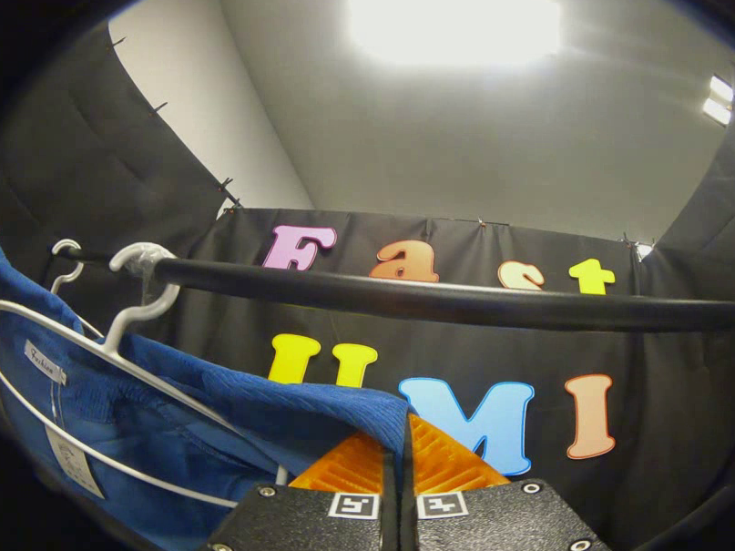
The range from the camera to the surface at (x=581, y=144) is 143.5 cm.
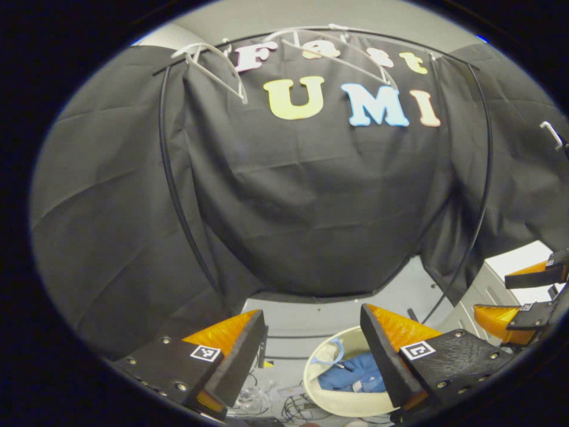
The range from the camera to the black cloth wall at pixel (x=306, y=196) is 91.9 cm.
